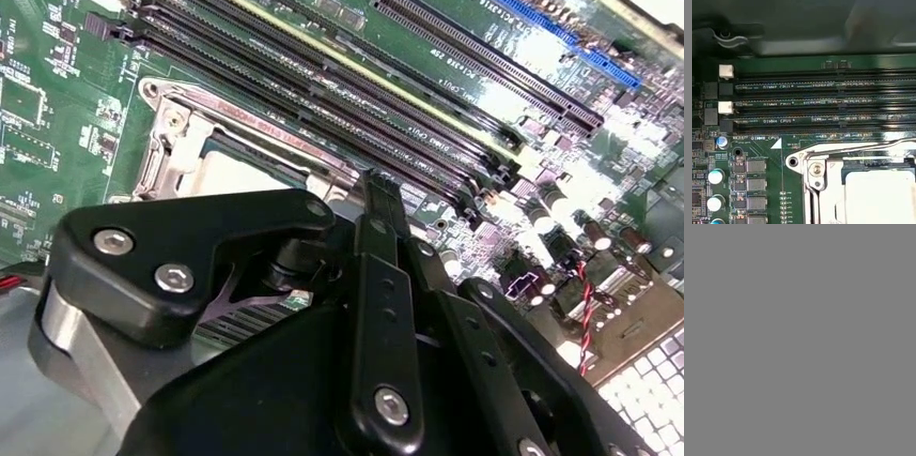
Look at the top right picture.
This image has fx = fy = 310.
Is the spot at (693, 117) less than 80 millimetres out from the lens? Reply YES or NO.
NO
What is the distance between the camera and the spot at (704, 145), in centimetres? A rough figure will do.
17 centimetres
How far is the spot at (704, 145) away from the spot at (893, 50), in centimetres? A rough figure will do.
13 centimetres
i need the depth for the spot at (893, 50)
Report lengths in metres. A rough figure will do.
0.19 metres
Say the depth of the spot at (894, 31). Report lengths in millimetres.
172 millimetres
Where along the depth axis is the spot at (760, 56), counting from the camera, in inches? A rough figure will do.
7 inches
